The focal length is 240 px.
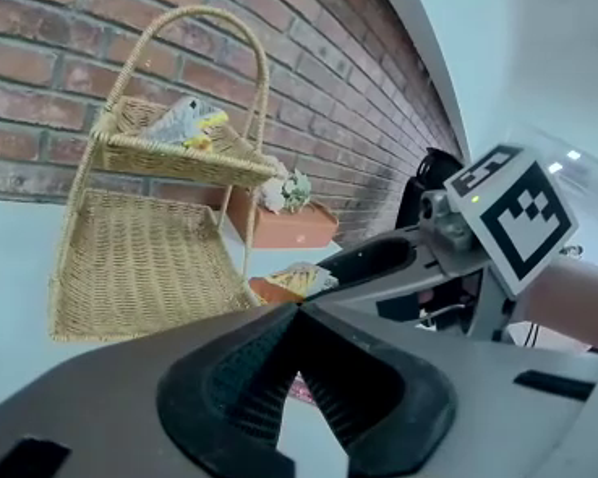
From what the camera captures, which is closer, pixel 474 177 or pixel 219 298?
pixel 474 177

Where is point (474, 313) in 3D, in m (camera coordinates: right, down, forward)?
(0.107, 0.050, 0.136)

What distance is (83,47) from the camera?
0.658 ft

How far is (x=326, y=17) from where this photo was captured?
0.405m

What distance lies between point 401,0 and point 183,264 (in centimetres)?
76.9

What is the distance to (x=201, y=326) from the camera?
86 millimetres

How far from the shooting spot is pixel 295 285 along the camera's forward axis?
18.1 centimetres

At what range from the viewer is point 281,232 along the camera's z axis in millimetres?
514

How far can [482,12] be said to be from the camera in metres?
0.588

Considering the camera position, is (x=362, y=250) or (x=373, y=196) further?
(x=373, y=196)

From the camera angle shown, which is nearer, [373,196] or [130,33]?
[130,33]

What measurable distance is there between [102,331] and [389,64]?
3.075ft

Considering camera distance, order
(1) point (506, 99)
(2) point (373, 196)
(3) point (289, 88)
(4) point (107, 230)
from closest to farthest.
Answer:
(4) point (107, 230) < (3) point (289, 88) < (2) point (373, 196) < (1) point (506, 99)

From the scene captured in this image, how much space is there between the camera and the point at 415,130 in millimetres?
1060

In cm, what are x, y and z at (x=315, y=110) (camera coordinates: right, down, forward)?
(4.4, -32.8, 56.9)

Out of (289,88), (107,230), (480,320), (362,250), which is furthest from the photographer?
(289,88)

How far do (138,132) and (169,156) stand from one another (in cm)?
15.1

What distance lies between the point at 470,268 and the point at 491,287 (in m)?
0.020

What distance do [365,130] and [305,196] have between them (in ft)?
1.337

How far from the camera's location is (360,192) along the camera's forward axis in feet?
3.343

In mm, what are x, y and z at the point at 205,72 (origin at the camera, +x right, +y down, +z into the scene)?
(-166, -285, 342)

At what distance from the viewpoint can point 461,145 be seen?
1696mm

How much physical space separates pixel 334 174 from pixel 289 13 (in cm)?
52.1
